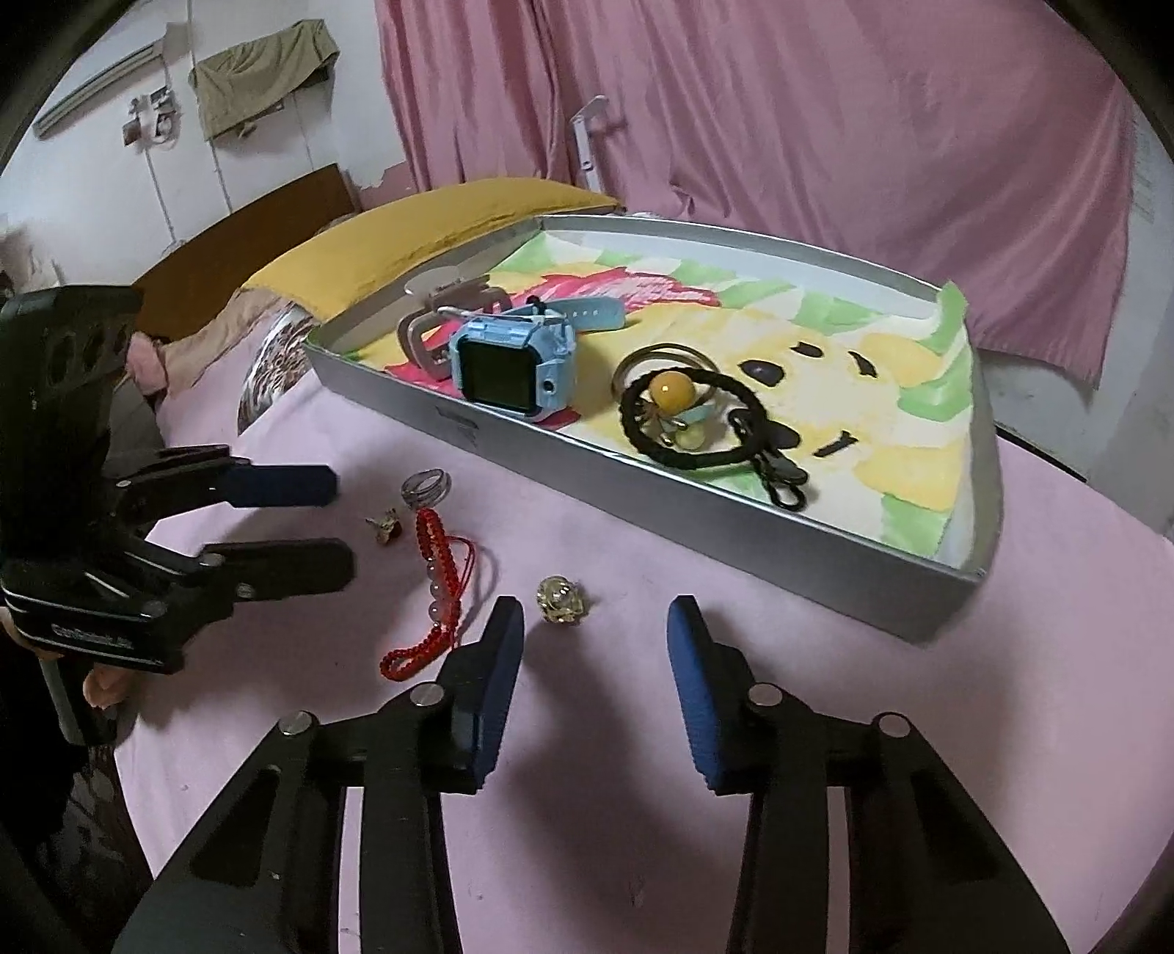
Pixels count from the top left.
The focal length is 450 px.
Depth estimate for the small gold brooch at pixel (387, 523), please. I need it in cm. 17 cm
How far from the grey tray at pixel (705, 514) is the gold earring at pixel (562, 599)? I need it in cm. 5 cm
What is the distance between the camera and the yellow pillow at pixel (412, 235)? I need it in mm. 525 mm
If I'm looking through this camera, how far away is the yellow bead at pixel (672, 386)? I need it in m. 0.16 m
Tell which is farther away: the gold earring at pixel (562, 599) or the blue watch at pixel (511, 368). the blue watch
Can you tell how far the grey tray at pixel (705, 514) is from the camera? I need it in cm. 12 cm
